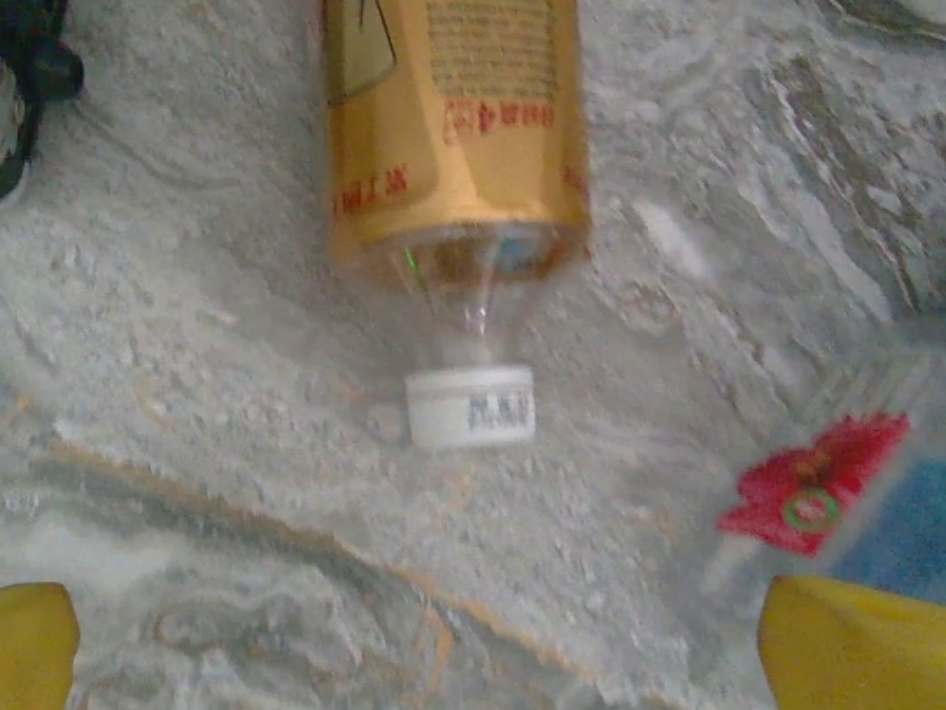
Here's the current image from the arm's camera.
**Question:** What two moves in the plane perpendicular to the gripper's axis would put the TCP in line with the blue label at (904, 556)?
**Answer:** It's 5.9 inches right and 2.8 inches down in the gripper's frame.

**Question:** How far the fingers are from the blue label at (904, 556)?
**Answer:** I estimate 7.5 inches.

